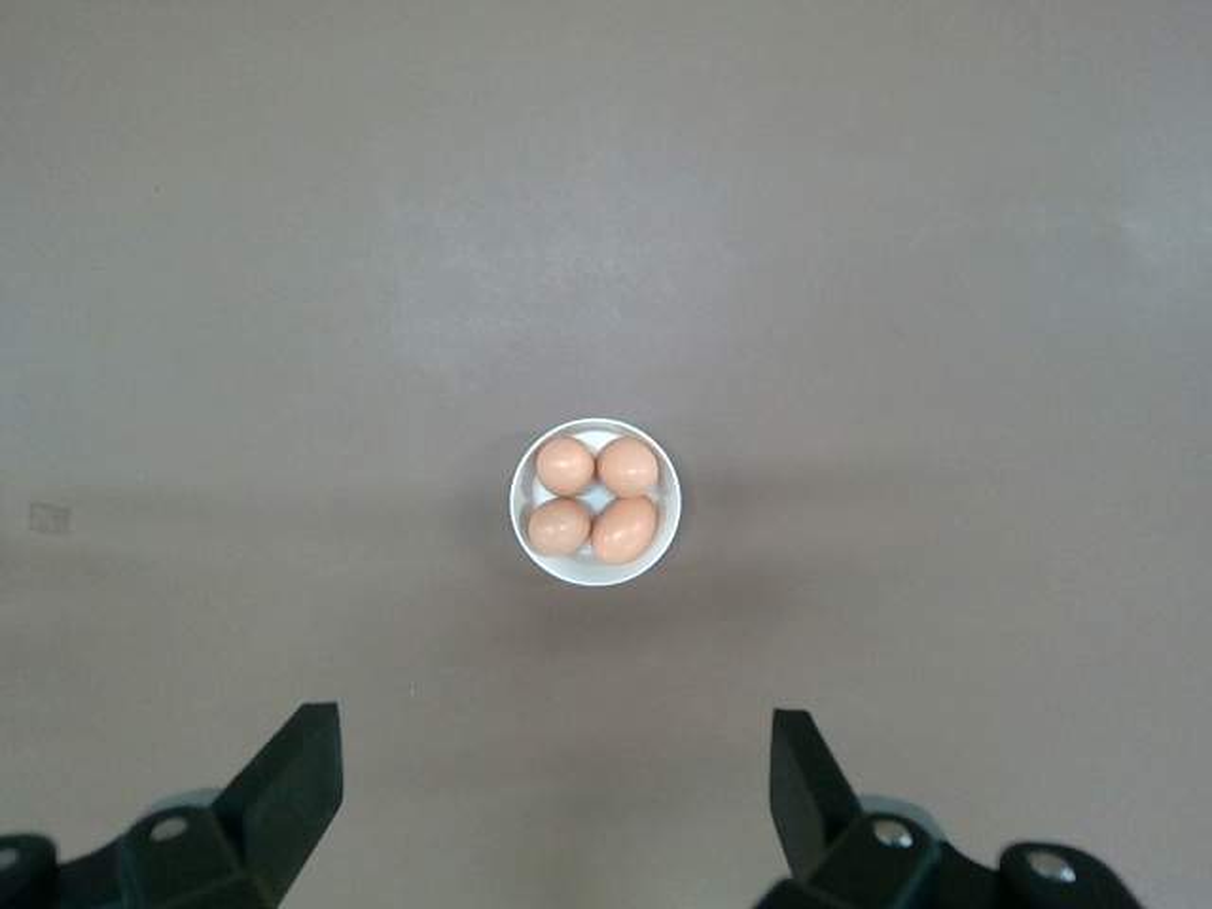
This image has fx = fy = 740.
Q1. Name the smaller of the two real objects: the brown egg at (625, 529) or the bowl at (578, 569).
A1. The brown egg

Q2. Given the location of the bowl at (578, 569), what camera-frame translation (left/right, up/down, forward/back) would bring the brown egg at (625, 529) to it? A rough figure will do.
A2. 34 millimetres left, 30 millimetres down and 12 millimetres forward

